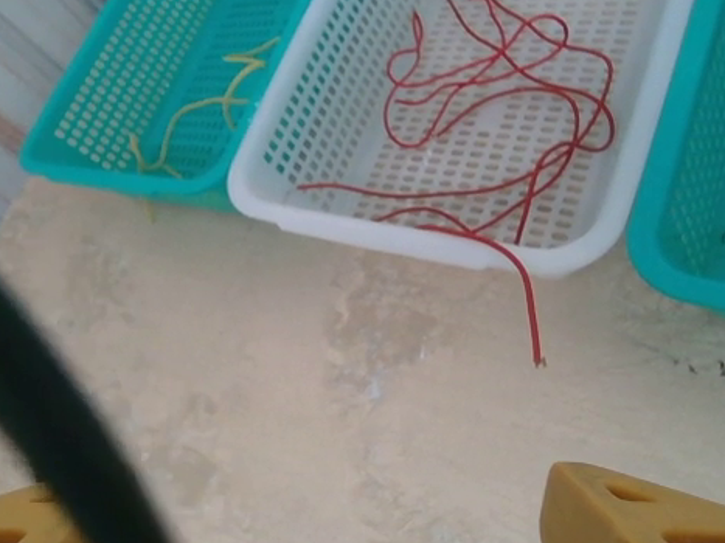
[INFO] camera range to point x=646, y=368 (cm): 38
[INFO] table position in the image: x=356, y=416
[INFO] white basket in frame: Y
